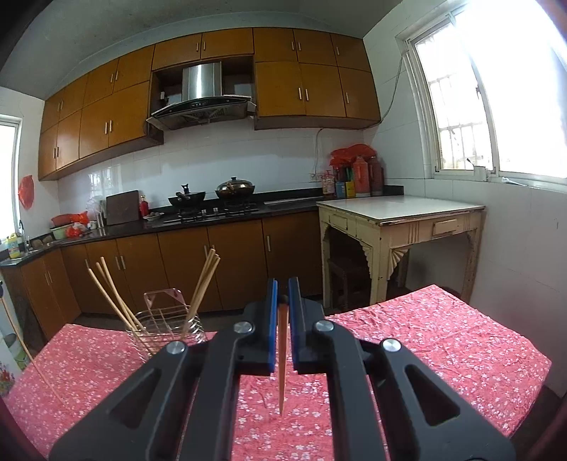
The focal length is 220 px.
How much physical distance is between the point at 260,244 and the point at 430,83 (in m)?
1.870

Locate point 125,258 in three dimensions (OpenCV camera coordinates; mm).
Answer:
(-1181, 205, 1321)

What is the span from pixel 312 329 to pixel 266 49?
204.5 centimetres

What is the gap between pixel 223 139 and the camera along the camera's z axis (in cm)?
182.6

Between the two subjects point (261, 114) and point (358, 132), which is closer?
point (261, 114)

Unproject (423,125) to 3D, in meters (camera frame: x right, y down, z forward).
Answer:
(1.046, -0.793, 1.237)

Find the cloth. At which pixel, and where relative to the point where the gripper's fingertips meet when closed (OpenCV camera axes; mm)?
[425,337], offset (311, 196, 232)

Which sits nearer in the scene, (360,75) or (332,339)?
(332,339)

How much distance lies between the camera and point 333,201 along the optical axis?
1.361 metres

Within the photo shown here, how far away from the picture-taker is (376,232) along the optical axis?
0.756 metres

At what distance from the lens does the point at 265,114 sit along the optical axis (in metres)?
1.495

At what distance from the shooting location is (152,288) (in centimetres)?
140.9

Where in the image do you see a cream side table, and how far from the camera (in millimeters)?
(400, 213), 787 millimeters

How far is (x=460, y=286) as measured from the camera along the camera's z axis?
1.056 metres

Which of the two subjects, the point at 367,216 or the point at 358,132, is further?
the point at 358,132

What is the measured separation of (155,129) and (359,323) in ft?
6.478

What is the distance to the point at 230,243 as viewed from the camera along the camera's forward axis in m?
1.452

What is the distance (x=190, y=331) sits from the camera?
12.77 inches

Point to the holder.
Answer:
(167, 319)

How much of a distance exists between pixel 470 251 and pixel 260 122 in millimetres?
1762
